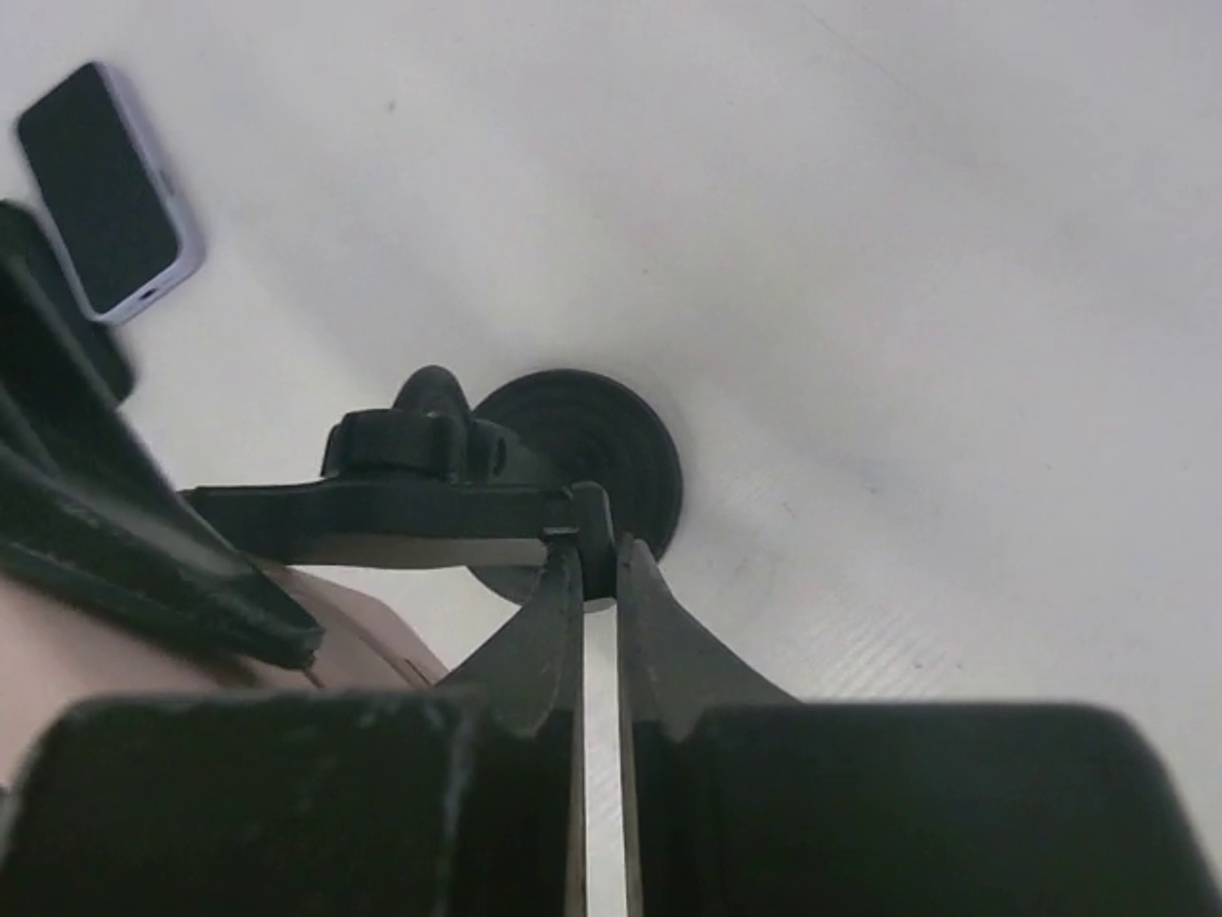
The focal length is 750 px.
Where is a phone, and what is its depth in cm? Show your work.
Location: (121, 228)
Edges: (49, 218), (165, 164)
Apparent span = √((165 − 49)² + (218 − 164)²) = 128 px
Physical span ≈ 7.5 cm
Depth = focal length × physical span ÷ apparent span = 750 × 7.5 ÷ 128 = 43.9 cm
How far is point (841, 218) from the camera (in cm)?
34.4
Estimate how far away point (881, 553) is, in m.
0.33
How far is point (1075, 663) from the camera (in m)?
0.31
